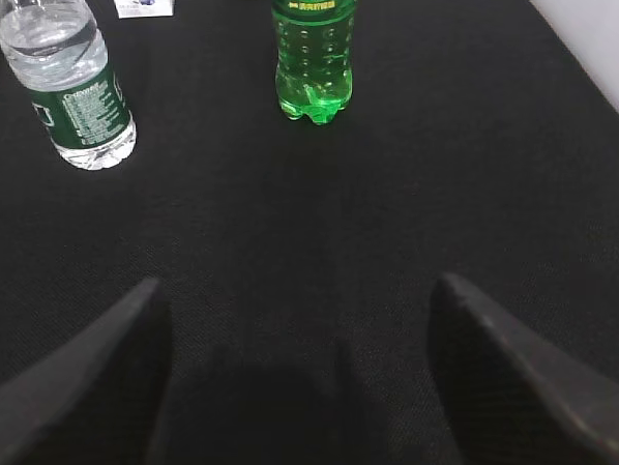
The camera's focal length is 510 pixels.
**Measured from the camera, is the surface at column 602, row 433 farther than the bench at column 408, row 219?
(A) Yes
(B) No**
(B)

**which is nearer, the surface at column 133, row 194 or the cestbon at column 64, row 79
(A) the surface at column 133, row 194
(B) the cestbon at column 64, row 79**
(B)

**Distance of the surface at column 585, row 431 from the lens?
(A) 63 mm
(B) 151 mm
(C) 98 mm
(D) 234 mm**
(A)

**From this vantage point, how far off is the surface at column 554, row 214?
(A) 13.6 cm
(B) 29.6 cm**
(B)

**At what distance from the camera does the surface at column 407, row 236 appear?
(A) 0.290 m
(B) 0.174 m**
(A)

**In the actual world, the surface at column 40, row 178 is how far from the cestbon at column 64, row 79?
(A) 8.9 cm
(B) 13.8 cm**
(A)

